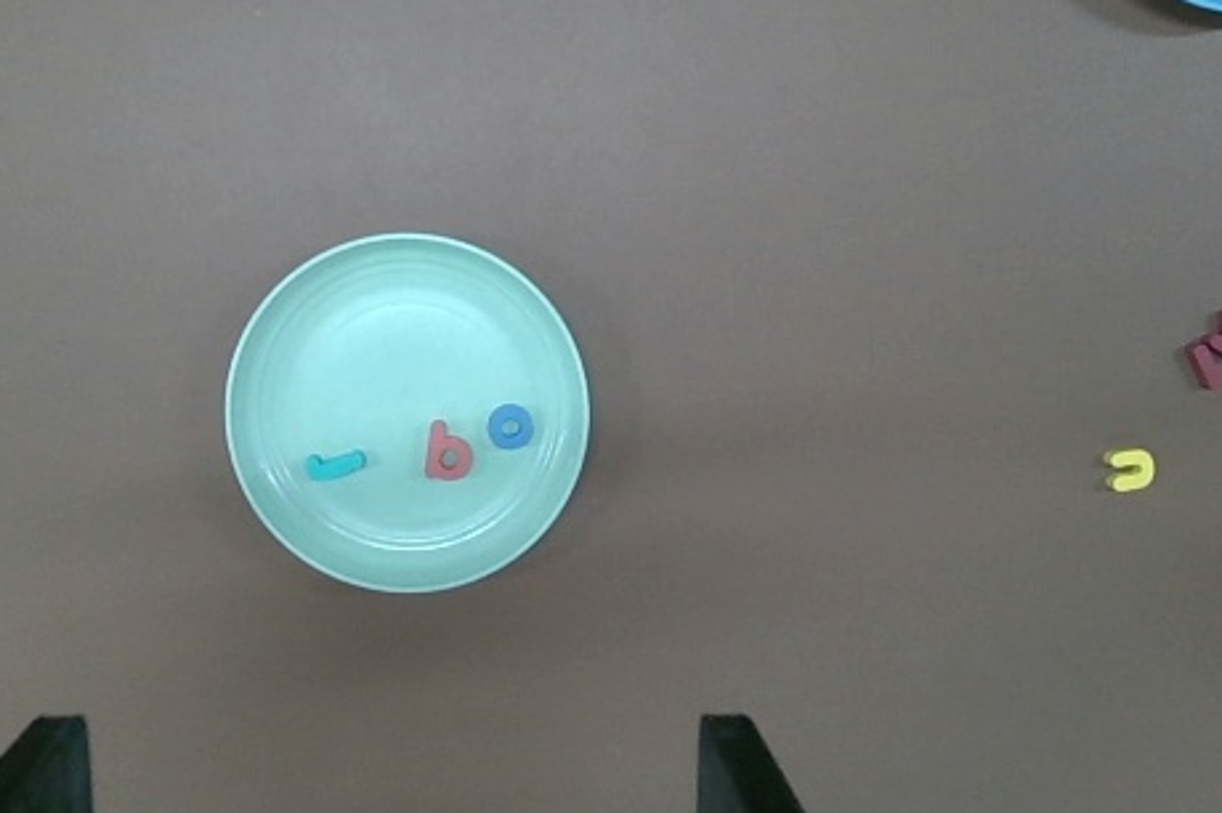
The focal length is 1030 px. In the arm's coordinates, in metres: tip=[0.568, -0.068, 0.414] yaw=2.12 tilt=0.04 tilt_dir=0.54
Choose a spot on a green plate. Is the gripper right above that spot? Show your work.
Green plate: pixel (405, 397)
Going straight down, the gripper lands at: (445, 362)
Gap right in the image ≈ -0.022 m
Gap up in the image ≈ -0.019 m
Image right, in the arm's axes = (cos(yaw), sin(yaw)) = (cos(2.12), sin(2.12)) = (-0.522, 0.853)
Image up, in the arm's axes = (-sin(yaw), cos(yaw)) = (-0.853, -0.522)
Move = gap right × image right + gap up × image up = -0.022 × (-0.522, 0.853) + (-0.019) × (-0.853, -0.522) = (0.028, -0.009) m
Target = tip + move = (0.568, -0.068) + (0.028, -0.009) = (0.596, -0.077) m
Distance to move = √(0.028² + (-0.009)²) = 0.029 m
Lined up (within 0.02 m)? 0.029 ≥ 0.02, so no
